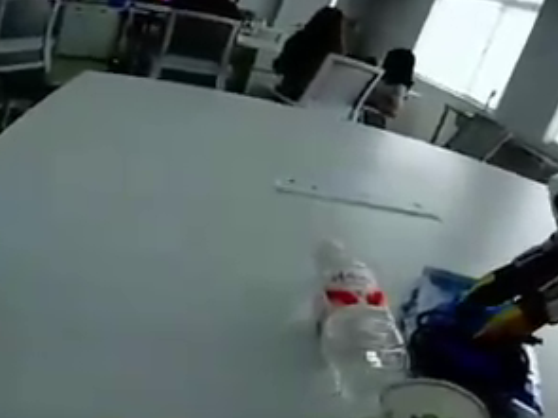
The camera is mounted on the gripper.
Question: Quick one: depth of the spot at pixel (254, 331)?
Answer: 12.0 inches.

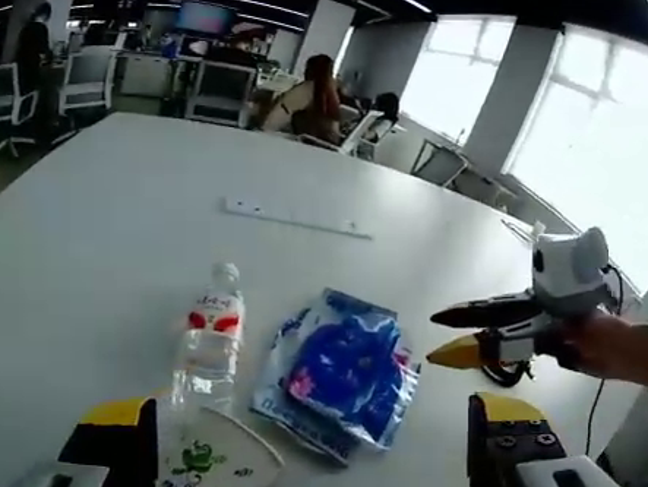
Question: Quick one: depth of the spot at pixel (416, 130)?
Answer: 152.6 inches.

